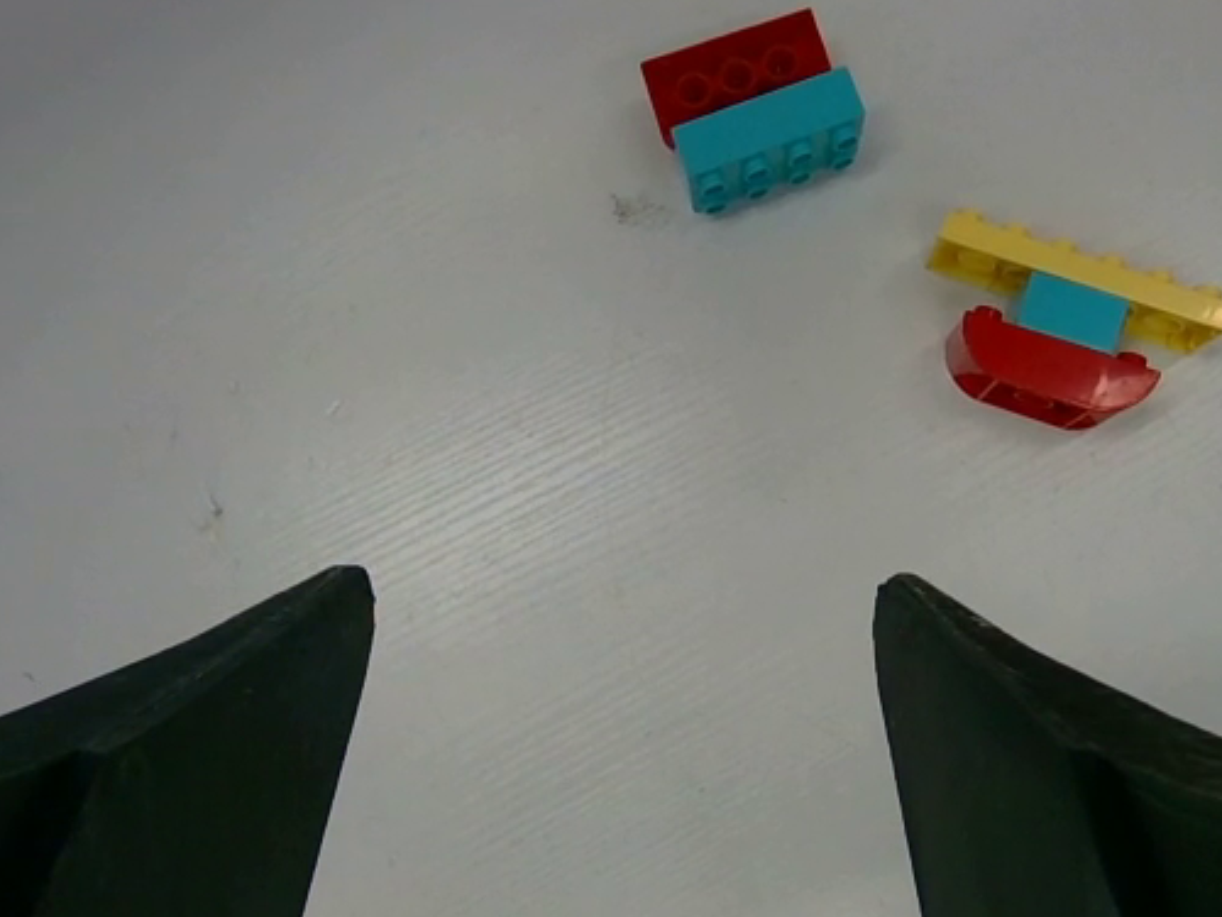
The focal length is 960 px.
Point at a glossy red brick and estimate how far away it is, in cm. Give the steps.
Location: (705, 77)
Opposite edges: (653, 105), (823, 41)
Size in pixels = √((823 − 653)² + (105 − 41)²) = 182 px
Physical size ≈ 6.3 cm
Depth = focal length × physical size ÷ size in pixels = 960 × 6.3 ÷ 182 = 33.2 cm
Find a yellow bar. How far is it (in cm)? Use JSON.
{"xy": [993, 257], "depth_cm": 31.1}
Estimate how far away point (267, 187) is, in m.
0.37
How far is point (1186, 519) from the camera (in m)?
0.32
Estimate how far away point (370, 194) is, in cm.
36.8
